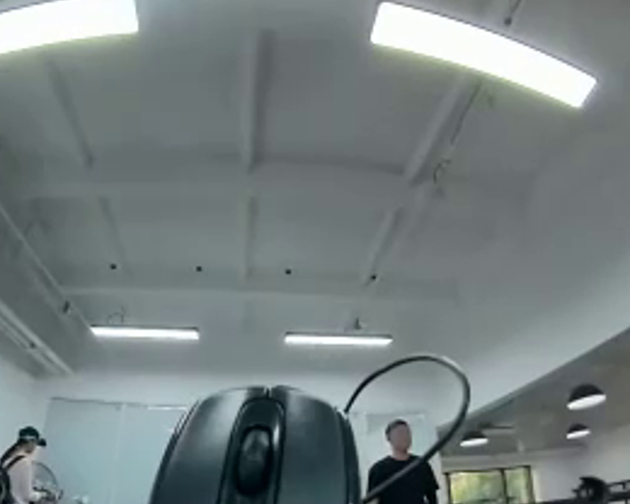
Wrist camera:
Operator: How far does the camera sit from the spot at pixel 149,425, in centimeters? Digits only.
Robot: 392.9
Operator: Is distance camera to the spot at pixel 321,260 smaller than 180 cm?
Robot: No.
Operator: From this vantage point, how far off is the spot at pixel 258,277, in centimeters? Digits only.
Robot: 436.0
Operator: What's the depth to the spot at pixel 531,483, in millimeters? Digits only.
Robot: 6297
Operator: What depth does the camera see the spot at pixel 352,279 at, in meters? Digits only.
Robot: 4.598
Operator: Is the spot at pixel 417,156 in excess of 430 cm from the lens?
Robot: No.
